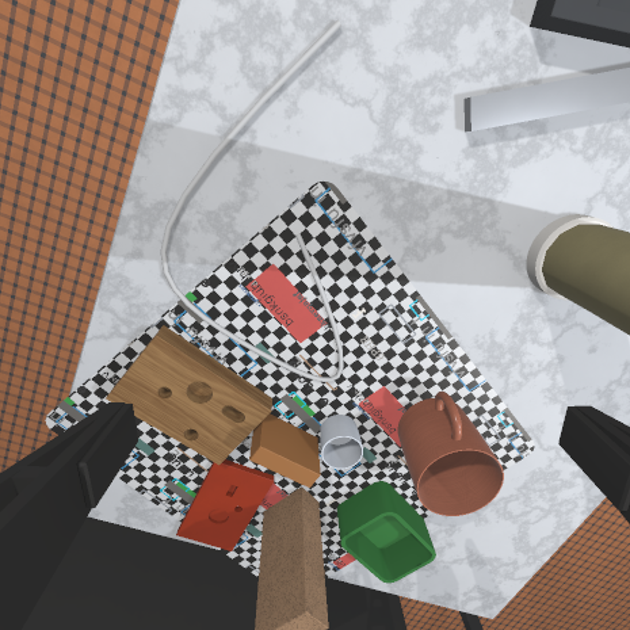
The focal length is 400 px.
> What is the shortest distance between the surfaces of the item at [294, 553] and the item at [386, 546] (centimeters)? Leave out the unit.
2.9
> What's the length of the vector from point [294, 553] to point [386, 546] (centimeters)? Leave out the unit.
19.5
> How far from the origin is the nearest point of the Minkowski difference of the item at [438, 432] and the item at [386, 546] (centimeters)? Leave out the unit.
5.8
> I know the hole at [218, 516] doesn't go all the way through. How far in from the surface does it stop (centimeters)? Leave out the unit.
0.5
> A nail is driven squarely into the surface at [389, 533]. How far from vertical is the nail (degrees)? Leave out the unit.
0
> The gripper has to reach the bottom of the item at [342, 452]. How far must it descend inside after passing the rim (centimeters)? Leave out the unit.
3.9
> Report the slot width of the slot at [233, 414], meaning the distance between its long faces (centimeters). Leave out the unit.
1.6
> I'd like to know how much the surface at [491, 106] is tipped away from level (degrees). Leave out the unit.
0
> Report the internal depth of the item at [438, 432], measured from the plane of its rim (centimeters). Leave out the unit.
9.0
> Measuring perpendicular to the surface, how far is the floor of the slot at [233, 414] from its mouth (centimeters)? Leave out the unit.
2.1
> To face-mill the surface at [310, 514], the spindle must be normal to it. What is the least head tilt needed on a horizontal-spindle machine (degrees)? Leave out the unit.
0
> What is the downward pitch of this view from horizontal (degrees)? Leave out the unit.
66
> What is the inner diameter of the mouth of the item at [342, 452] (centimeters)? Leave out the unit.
4.6
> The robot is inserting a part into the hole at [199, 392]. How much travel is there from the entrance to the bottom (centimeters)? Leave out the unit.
1.5
